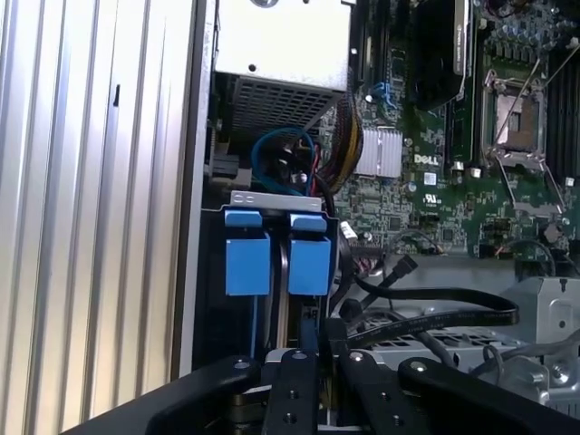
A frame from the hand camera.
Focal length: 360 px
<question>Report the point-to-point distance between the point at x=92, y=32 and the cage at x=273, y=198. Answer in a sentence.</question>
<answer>That's roughly 25.1 centimeters.</answer>
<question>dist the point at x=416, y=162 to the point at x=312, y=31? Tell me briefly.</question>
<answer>Roughly 20.8 centimeters in a straight line.</answer>
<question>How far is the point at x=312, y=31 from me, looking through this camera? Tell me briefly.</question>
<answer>Somewhere near 16.6 centimeters.</answer>
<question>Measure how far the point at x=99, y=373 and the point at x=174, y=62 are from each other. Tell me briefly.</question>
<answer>roughly 27.3 centimeters</answer>
